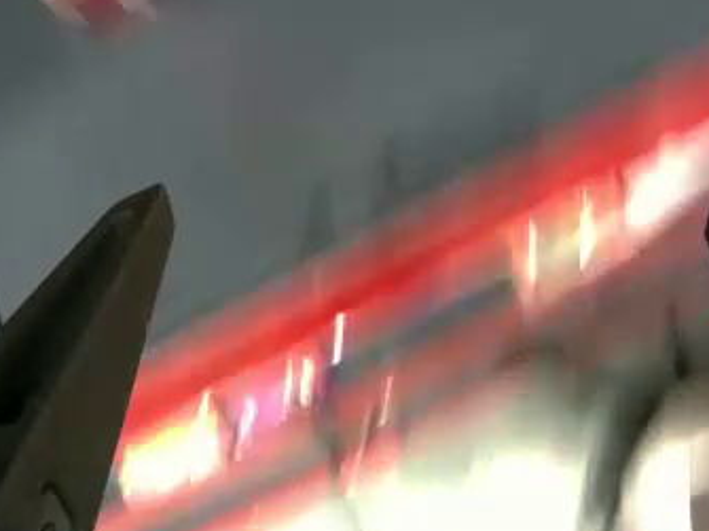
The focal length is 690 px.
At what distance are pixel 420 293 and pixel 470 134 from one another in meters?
0.068

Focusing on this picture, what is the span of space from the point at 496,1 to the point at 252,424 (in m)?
0.207

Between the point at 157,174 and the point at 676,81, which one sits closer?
the point at 676,81

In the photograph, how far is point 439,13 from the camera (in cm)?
29.3

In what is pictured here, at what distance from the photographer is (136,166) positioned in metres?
0.317

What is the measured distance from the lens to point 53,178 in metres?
0.328

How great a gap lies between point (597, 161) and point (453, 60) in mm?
74

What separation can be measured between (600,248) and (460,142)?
0.233 feet

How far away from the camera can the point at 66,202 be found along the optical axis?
0.323 meters

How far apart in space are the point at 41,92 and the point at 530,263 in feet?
0.808

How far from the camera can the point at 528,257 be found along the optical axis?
277 mm

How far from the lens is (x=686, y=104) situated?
0.260 meters

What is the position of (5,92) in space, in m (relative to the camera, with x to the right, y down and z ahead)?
(-0.171, -0.085, 0.346)

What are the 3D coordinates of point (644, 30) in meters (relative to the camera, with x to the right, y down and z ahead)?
(0.116, -0.094, 0.268)

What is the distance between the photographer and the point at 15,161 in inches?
13.21

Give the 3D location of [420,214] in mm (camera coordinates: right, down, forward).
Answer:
(27, -20, 277)

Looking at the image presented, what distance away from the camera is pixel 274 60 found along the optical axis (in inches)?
12.20

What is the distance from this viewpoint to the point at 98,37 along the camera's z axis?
339 millimetres

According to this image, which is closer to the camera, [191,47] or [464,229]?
[464,229]

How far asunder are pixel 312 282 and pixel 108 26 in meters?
0.169
